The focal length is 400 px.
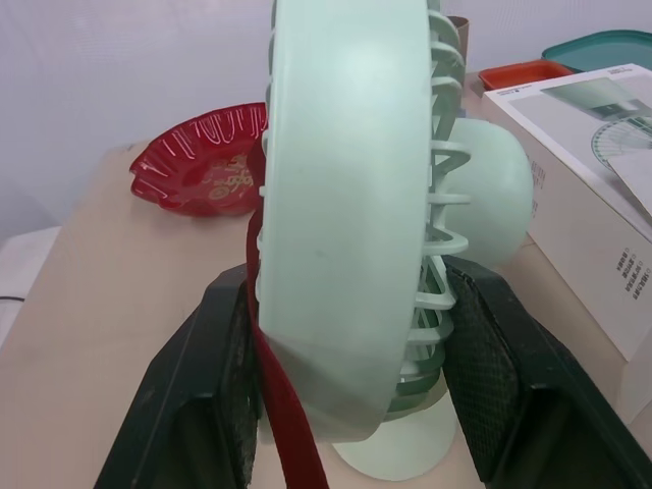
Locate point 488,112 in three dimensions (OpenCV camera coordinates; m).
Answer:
(0.152, -0.123, 0.374)

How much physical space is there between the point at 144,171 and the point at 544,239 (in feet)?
1.363

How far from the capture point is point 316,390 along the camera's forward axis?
0.225 ft

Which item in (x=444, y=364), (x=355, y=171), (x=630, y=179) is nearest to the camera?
(x=355, y=171)

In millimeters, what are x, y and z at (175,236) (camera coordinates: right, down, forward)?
(-156, -7, 412)

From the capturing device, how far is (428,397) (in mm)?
82

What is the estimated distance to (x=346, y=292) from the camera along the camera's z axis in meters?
0.063

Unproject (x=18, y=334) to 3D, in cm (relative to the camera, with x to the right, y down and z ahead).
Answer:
(-26.1, 7.8, 33.4)

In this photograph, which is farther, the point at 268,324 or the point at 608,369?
the point at 608,369

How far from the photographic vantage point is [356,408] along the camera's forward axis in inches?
2.80

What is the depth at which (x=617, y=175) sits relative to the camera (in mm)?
227

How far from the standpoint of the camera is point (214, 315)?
6.7 cm

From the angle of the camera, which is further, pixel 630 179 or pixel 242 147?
pixel 242 147

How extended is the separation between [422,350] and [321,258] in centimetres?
3.1

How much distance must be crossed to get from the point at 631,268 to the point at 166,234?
39.2 centimetres

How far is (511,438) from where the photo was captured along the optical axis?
0.061 m

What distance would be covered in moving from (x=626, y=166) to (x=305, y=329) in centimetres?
25.0

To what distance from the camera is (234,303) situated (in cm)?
6.9

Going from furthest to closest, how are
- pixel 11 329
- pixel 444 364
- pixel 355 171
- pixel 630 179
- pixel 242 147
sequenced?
1. pixel 242 147
2. pixel 11 329
3. pixel 630 179
4. pixel 444 364
5. pixel 355 171

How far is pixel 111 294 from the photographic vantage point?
14.03 inches

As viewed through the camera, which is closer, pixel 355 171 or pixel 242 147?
pixel 355 171

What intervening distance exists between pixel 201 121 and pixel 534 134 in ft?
1.339
